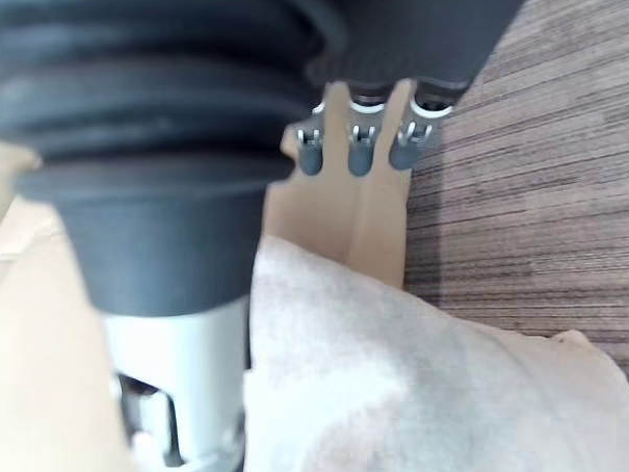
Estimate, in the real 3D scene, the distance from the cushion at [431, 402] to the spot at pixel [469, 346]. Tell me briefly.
1.6 inches
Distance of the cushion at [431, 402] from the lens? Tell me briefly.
About 4.8 inches from the camera.
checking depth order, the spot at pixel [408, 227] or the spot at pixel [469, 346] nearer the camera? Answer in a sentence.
The closer one is the spot at pixel [469, 346].
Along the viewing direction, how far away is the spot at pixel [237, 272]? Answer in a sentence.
The depth is 2.6 inches.
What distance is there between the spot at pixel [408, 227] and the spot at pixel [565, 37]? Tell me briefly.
Around 15.4 inches, point to point.
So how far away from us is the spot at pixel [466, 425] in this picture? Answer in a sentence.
That's 4.8 inches.
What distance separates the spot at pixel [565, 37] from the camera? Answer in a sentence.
The camera is 20.1 inches from the spot at pixel [565, 37].
